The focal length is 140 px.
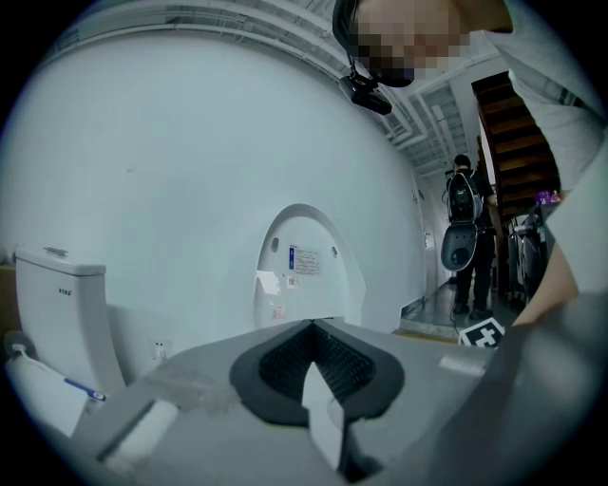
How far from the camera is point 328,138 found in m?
0.81

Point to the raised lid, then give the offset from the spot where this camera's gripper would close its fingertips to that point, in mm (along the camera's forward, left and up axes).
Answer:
(309,270), offset (407, 4, -34)

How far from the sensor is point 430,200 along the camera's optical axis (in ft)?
8.52

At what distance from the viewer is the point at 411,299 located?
129.4cm

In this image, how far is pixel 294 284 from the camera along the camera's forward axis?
47.0 centimetres

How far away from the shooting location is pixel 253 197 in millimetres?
497

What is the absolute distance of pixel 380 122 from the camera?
1442 mm

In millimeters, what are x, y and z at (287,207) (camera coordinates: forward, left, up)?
(503, 75, 141)

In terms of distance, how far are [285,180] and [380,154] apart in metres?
1.30

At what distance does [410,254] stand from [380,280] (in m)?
0.75

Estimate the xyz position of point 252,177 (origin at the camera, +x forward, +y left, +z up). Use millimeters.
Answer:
(503, 216, 265)

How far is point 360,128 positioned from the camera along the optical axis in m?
1.12

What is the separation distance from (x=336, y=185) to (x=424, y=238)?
1.88 metres

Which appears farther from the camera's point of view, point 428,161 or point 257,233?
point 428,161

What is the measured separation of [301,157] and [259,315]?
71.8 centimetres

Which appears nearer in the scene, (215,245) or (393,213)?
(215,245)

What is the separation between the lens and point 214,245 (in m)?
0.41
